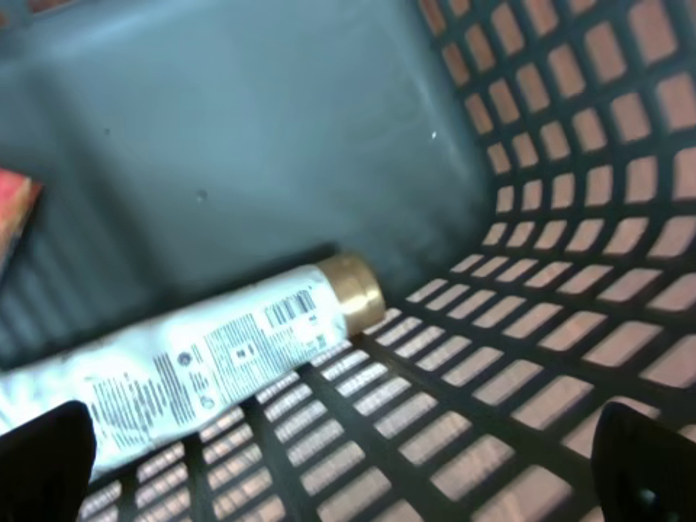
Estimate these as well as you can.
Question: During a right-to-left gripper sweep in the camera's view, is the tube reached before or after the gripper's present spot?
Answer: After

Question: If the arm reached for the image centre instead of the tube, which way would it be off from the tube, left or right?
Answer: Right

